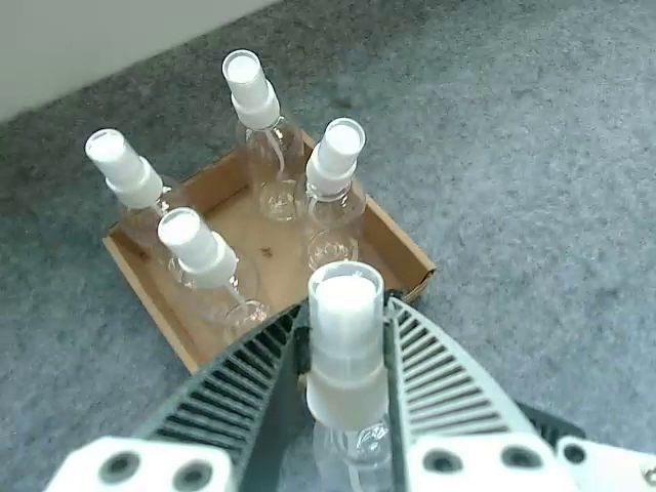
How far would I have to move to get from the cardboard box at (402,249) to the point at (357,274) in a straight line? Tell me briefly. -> Straight-line distance, the cardboard box at (402,249) to the point at (357,274): 0.172 metres.
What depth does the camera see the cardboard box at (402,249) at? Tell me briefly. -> The camera is separated from the cardboard box at (402,249) by 0.297 metres.
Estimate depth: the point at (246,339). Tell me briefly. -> The camera sees the point at (246,339) at a depth of 0.114 metres.
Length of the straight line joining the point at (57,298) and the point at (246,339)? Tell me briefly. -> The distance of the point at (57,298) from the point at (246,339) is about 0.271 metres.
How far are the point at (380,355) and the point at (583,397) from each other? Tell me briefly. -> The distance from the point at (380,355) to the point at (583,397) is 0.228 metres.
